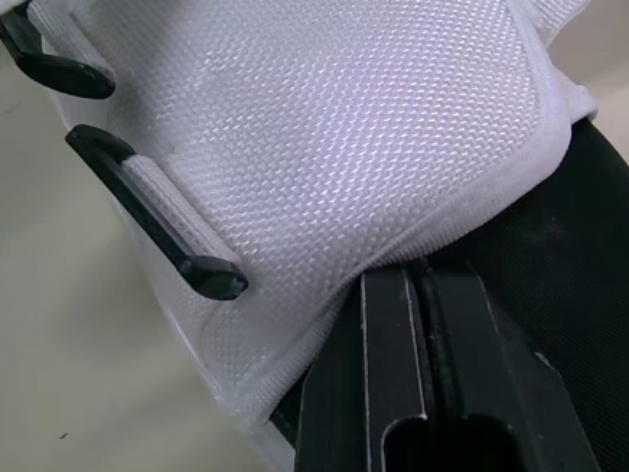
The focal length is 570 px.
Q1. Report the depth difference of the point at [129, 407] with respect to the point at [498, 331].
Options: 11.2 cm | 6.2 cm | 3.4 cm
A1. 3.4 cm

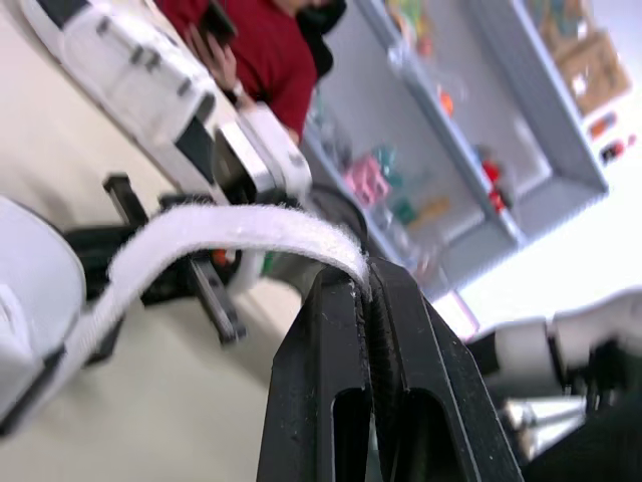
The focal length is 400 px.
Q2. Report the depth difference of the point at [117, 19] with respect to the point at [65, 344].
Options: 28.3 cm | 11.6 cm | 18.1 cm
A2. 18.1 cm

